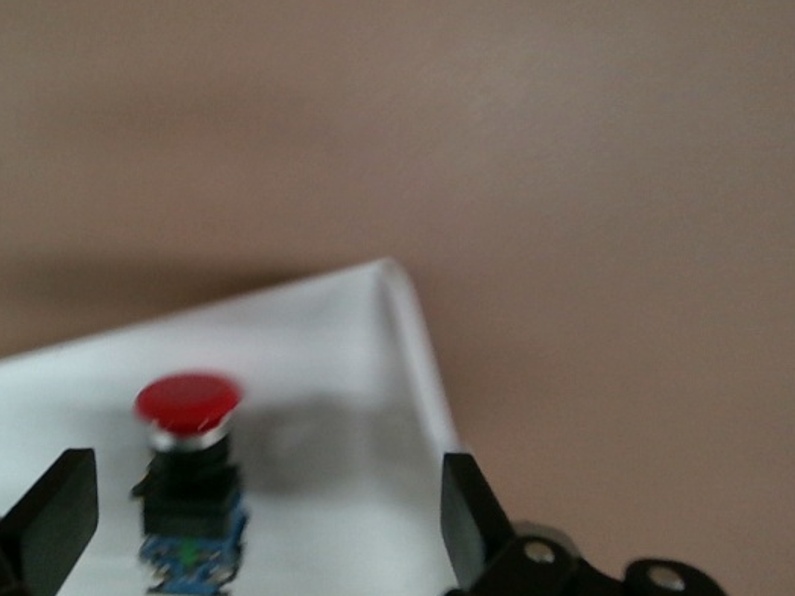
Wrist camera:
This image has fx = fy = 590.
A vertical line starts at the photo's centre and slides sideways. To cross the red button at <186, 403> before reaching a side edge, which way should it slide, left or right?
left
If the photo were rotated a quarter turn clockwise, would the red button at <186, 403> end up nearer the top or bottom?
top
